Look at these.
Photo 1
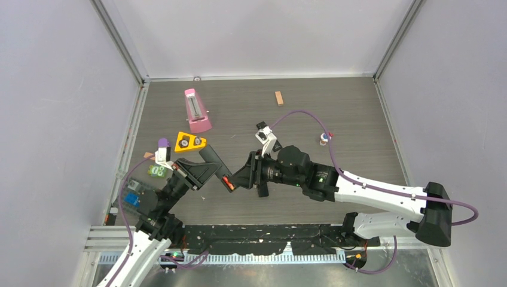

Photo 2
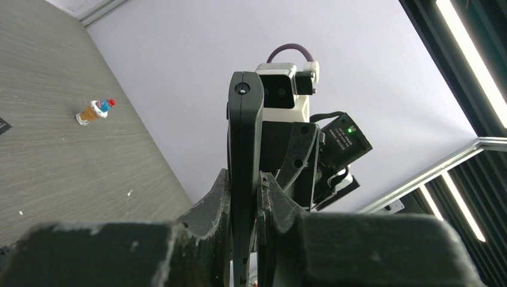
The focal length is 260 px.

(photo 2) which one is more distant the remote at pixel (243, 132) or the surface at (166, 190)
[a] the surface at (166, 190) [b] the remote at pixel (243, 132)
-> [a]
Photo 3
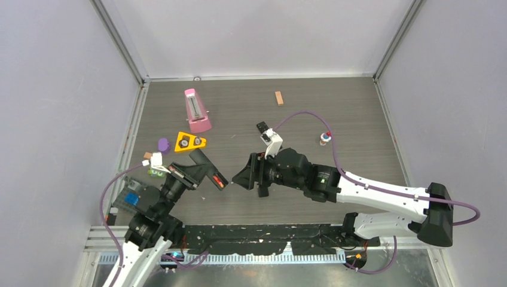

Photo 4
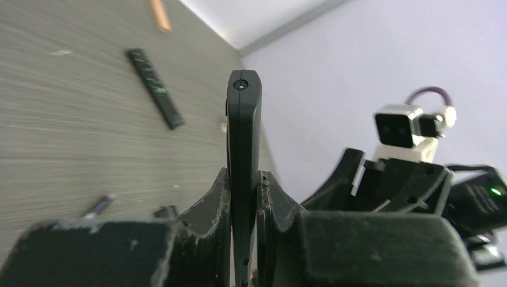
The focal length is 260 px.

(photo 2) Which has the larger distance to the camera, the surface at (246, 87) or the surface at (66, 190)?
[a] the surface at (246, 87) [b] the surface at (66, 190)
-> [b]
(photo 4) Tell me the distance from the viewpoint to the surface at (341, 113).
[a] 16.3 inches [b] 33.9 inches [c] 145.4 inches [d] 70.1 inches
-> [b]
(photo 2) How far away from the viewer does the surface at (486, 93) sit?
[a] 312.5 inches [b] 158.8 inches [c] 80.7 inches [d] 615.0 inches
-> [c]
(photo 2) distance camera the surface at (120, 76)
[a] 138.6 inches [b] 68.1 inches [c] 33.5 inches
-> [c]
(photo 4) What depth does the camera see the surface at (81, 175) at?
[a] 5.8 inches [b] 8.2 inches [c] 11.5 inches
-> [c]
